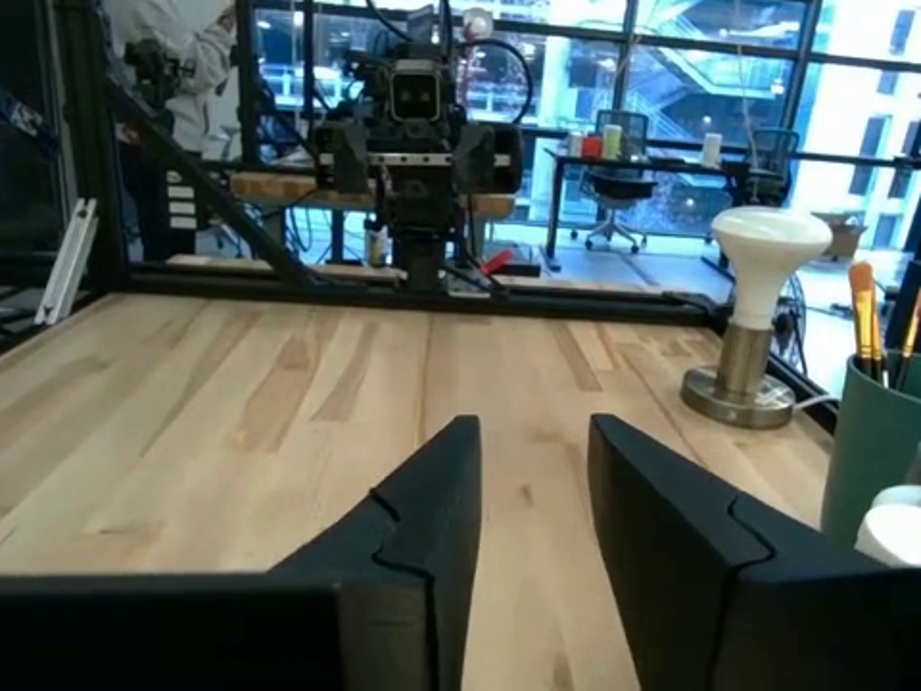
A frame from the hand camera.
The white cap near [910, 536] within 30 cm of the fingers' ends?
yes

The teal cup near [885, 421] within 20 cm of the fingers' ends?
no

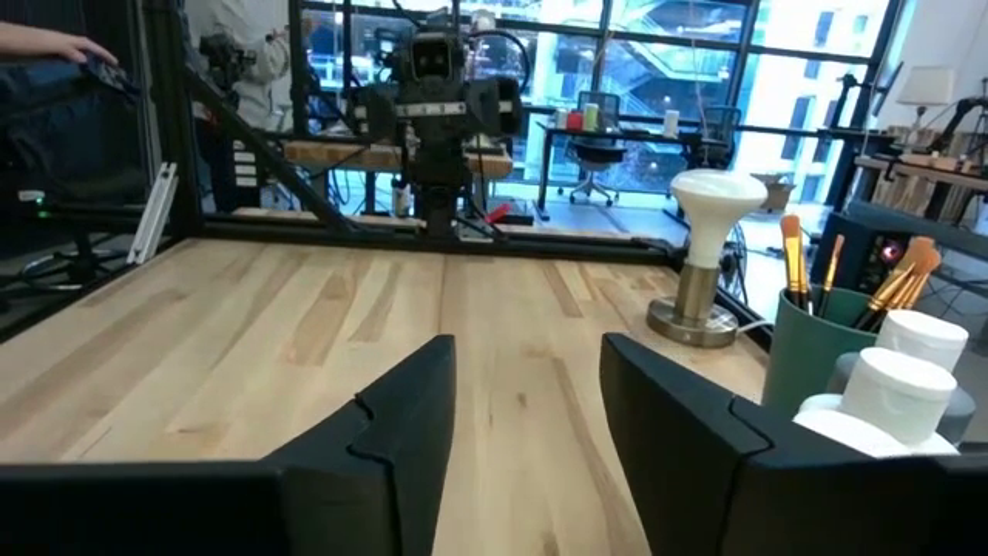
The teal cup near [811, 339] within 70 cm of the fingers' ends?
yes

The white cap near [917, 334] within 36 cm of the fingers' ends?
yes

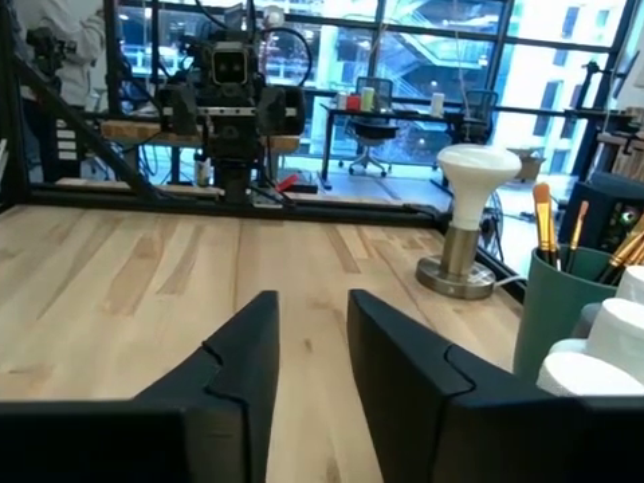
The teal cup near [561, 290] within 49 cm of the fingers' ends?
yes

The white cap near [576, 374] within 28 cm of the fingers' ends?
yes

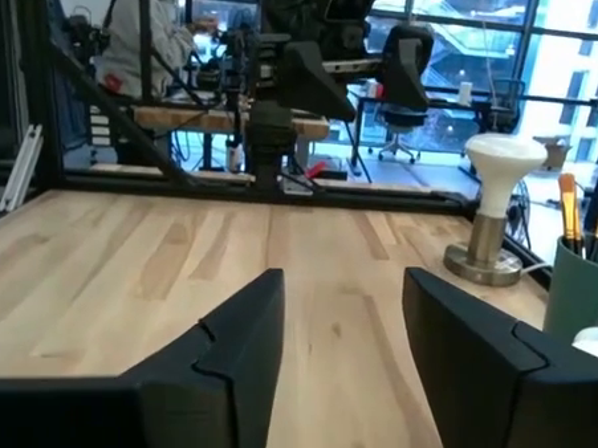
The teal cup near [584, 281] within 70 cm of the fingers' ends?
yes

